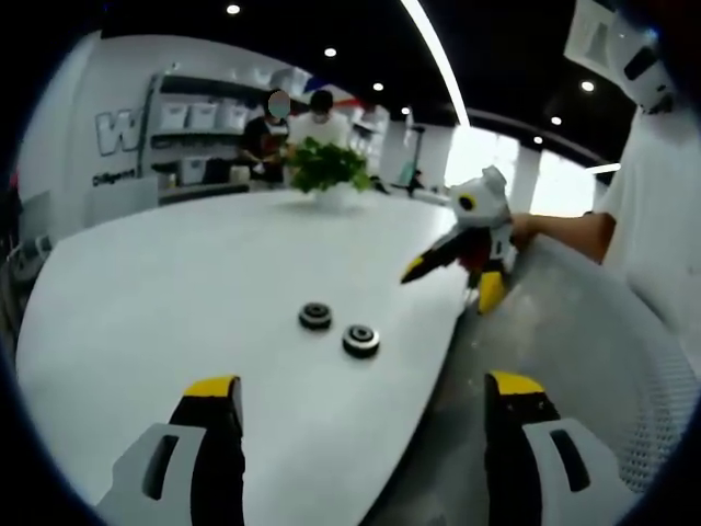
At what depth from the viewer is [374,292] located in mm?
396

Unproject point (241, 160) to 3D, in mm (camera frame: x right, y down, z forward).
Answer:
(-1445, -1347, 2399)

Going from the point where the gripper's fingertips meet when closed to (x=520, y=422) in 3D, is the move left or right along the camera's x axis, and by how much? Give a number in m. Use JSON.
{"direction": "right", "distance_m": 0.055}

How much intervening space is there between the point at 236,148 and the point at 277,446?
3.000 m

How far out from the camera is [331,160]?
817mm

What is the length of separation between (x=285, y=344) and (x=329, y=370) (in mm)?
61

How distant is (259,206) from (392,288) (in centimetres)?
72.4

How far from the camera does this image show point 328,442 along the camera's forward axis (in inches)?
6.07

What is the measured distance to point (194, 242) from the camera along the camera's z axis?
0.468 metres

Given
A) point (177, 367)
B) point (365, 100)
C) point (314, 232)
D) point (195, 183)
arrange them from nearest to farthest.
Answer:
point (177, 367)
point (314, 232)
point (195, 183)
point (365, 100)

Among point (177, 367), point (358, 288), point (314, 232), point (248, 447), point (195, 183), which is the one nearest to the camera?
point (248, 447)

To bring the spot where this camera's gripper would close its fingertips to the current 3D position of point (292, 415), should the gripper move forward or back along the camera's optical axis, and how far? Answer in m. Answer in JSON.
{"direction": "forward", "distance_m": 0.056}

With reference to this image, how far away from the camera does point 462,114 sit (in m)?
3.519

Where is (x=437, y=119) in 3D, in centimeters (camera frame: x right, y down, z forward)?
(182.7, -346.0, 437.9)

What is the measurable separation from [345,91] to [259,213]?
12.815 ft

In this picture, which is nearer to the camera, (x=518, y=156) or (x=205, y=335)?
(x=205, y=335)

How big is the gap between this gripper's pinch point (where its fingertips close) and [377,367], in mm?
138

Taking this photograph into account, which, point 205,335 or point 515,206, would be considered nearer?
point 205,335

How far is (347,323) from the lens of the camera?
1.008 feet

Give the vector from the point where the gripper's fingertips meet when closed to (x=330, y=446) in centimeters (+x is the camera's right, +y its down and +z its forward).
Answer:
(-2.7, 8.7, 3.5)

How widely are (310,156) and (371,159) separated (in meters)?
3.926

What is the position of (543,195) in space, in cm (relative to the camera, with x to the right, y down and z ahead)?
(398.3, -159.1, 366.5)

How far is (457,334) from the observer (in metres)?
0.334

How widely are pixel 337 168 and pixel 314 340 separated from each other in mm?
734

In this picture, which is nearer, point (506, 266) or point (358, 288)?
point (506, 266)

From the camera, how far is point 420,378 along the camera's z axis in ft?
0.769

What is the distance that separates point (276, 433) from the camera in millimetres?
152
